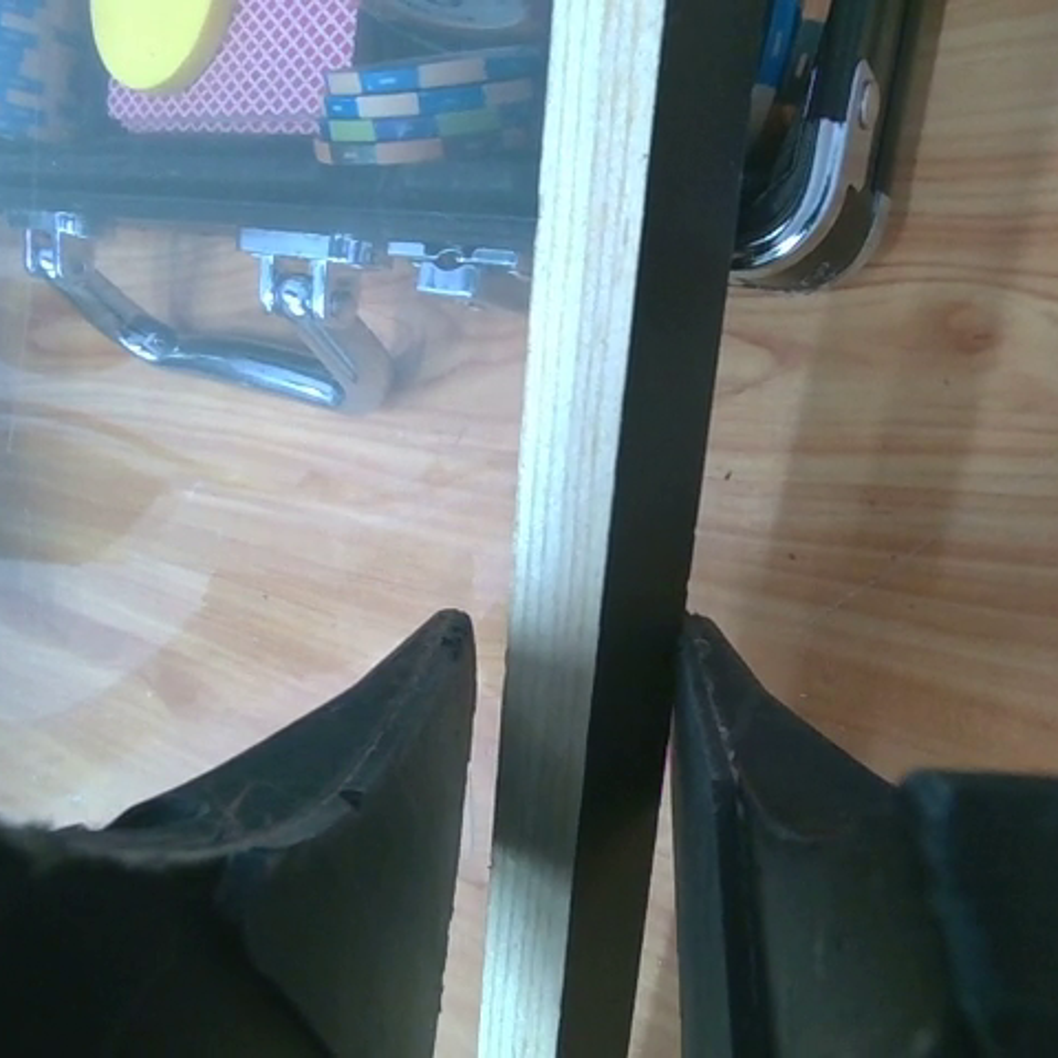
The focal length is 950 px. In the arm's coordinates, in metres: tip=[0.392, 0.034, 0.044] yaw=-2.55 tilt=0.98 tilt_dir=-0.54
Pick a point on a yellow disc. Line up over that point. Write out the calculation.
Yellow disc: at (142, 49)
Where the gripper would land: (654, 617)
Offset right in the picture ≈ -0.113 m
Offset up in the picture ≈ 0.122 m
Picture right, in the arm's axes = (cos(yaw), sin(yaw)) = (cos(-2.55), sin(-2.55)) = (-0.830, -0.558)
Picture up, in the arm's axes = (-sin(yaw), cos(yaw)) = (0.558, -0.830)
Move = offset right * picture right + offset up * picture up = -0.113 * (-0.830, -0.558) + 0.122 * (0.558, -0.830) = (0.162, -0.038) m
Goal = tip + move = (0.392, 0.034) + (0.162, -0.038) = (0.554, -0.004) m
Length of the move = sqrt(0.162^2 + (-0.038)^2) = 0.166 m
Lined up already (within 0.02 m)? 0.166 >= 0.02, so no
